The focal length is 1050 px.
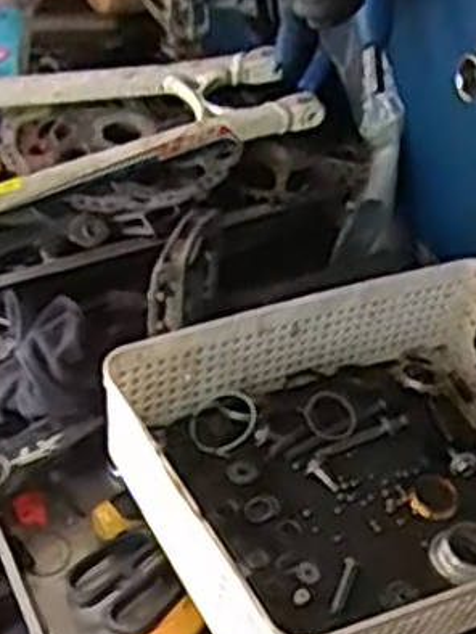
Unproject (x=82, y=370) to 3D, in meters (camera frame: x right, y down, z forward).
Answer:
(-0.108, 0.038, 0.725)

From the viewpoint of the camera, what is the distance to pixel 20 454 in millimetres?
718

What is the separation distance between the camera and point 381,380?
0.81m

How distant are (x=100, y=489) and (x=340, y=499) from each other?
177 millimetres

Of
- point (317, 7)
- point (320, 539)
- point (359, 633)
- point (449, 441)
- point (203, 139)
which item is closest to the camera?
point (359, 633)

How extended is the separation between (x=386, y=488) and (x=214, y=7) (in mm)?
468

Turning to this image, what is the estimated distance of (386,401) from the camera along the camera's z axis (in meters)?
0.78

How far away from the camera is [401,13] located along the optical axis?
0.89 metres

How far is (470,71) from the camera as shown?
763 mm

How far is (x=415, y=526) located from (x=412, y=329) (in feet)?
0.57

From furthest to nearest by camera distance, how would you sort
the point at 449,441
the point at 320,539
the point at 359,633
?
the point at 449,441
the point at 320,539
the point at 359,633

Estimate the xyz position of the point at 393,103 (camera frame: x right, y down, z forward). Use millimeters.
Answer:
(133, -182, 919)

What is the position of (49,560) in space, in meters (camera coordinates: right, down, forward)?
(-0.133, 0.172, 0.722)

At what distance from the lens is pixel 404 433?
2.486ft

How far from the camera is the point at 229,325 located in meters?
0.72

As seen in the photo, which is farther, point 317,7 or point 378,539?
point 378,539

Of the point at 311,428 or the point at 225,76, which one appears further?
the point at 225,76

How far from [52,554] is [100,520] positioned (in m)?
0.05

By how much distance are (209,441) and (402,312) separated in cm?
18.6

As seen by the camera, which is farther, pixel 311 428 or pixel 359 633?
pixel 311 428

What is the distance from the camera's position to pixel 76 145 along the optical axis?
875mm

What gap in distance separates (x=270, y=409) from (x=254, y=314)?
7.1 centimetres

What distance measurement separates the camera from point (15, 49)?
0.92 m
